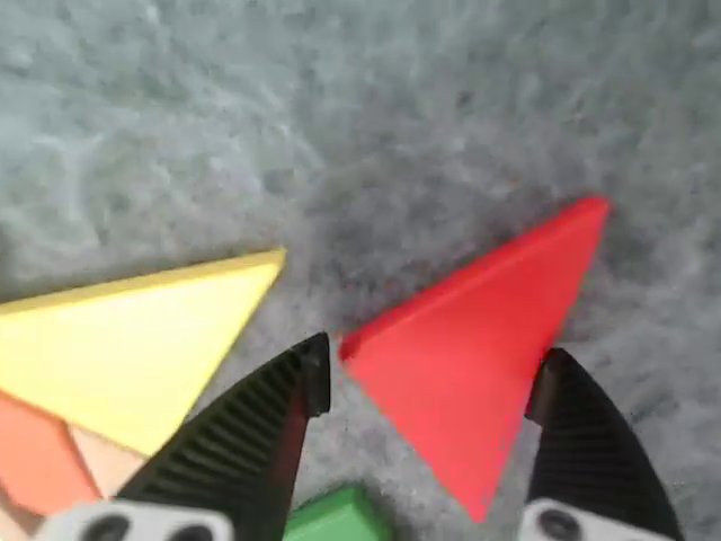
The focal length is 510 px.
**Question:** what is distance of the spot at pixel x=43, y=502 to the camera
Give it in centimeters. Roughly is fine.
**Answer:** approx. 14 cm

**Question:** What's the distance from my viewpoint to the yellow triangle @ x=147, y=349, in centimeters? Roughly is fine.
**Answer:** approx. 12 cm

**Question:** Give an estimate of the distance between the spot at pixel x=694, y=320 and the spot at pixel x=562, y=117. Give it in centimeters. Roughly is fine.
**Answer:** approx. 6 cm

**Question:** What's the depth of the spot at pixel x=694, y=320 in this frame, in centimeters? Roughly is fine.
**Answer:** approx. 12 cm

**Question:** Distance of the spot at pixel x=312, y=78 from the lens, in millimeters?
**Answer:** approx. 106 mm

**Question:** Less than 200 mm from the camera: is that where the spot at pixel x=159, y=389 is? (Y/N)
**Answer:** Y

